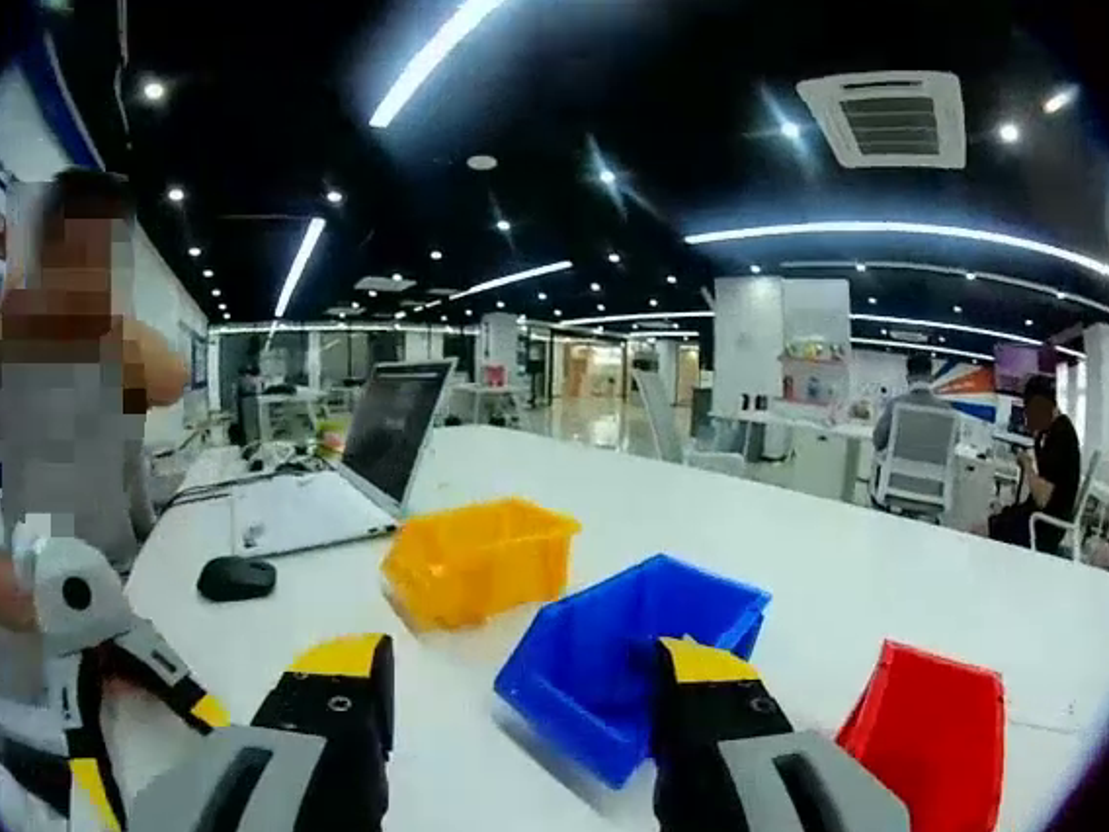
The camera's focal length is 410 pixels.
Q: Need the yellow bin located at (465, 563)'s length. Reply in plain English.
A: 0.183 m, roughly.
Q: Okay, the laptop located at (348, 502) versus the yellow bin located at (465, 563): which one's closer to the camera? Reply in plain English.
A: The yellow bin is closer.
Q: What depth would a depth sensor at the camera report for the blue bin located at (578, 674)? Reply in plain English.
A: It's about 0.271 m away.
